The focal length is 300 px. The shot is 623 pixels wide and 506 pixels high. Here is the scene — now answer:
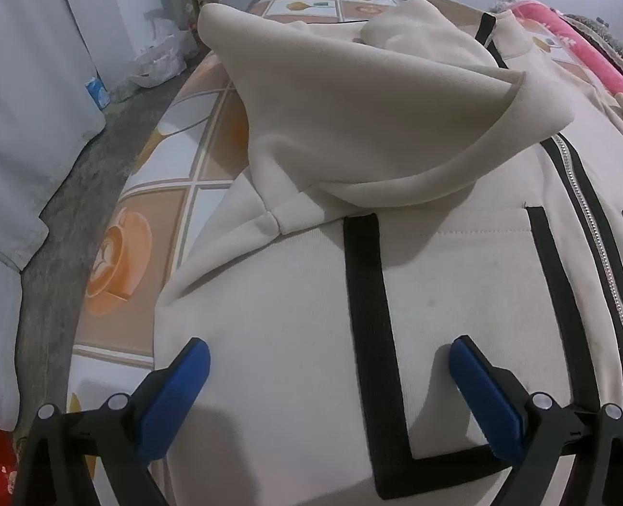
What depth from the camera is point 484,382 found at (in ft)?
0.24

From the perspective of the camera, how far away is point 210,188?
0.15m

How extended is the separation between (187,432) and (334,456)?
5.9 centimetres

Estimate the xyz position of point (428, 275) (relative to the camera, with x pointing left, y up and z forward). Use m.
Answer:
(-0.051, -0.010, 0.121)

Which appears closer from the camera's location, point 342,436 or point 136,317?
point 342,436

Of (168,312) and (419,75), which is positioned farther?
(168,312)

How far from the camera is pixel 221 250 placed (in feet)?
0.41

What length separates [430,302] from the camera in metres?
0.12

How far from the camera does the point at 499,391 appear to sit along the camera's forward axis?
0.218 ft

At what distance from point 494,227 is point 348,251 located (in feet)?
0.26

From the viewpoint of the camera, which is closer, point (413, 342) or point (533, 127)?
point (533, 127)

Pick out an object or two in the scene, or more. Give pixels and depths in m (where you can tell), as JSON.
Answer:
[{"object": "patterned sheet", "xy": [134, 252], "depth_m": 0.142}, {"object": "white curtain", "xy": [5, 97]}, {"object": "cream zip-up jacket", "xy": [448, 266], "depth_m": 0.123}]

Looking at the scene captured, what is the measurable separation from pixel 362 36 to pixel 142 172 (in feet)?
0.74

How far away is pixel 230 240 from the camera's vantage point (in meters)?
0.13

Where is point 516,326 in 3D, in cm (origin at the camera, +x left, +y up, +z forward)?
(-9.1, -3.3, 10.6)

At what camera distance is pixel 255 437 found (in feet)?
0.31

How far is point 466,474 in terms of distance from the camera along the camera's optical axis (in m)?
0.08

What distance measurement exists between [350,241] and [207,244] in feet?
0.21
